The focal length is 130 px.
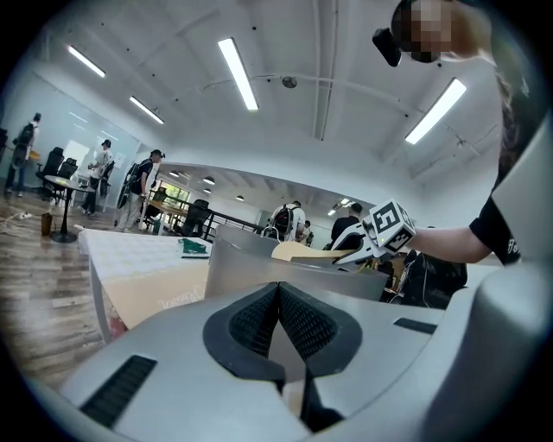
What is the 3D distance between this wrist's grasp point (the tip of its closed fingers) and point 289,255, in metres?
0.18

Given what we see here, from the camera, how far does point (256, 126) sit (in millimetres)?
3466

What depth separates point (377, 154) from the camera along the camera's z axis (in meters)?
2.80

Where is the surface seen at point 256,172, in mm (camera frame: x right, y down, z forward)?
(-547, -1280, 3323)

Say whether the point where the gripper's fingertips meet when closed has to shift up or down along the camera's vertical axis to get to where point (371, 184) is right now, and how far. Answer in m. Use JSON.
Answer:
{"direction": "up", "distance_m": 0.957}

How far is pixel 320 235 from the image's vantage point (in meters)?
5.26

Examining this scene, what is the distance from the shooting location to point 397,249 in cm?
20.3

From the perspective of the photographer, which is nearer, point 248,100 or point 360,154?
point 248,100

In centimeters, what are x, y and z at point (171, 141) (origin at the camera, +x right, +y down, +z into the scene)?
(-441.1, -332.6, 407.4)

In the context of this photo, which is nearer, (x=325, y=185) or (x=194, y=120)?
(x=325, y=185)

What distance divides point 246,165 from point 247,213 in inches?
100.88

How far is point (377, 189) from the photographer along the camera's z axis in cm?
275.0

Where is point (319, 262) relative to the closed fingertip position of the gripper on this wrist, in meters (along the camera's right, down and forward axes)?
(0.095, 0.048, 0.189)

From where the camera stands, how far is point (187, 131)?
4.02m

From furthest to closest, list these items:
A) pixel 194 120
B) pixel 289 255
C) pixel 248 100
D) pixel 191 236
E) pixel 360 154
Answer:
pixel 194 120 > pixel 360 154 > pixel 191 236 > pixel 248 100 > pixel 289 255

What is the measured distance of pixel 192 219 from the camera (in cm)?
246.0

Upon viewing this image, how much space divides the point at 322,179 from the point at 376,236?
10.209 ft

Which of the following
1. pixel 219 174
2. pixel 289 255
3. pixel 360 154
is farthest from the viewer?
pixel 219 174

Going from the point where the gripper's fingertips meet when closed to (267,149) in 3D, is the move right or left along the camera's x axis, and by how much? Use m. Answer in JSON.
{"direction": "left", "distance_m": 0.267}

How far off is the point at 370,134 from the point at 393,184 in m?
1.41

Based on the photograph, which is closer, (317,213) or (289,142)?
(289,142)

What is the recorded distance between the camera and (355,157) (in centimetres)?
291.5

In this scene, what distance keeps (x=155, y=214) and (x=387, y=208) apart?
4762mm

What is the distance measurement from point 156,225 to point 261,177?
10.999 feet

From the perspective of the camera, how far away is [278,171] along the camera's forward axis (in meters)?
3.22

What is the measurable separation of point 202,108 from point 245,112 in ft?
5.17

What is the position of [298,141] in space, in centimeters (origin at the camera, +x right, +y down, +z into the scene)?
(59.3, -216.4, 321.3)
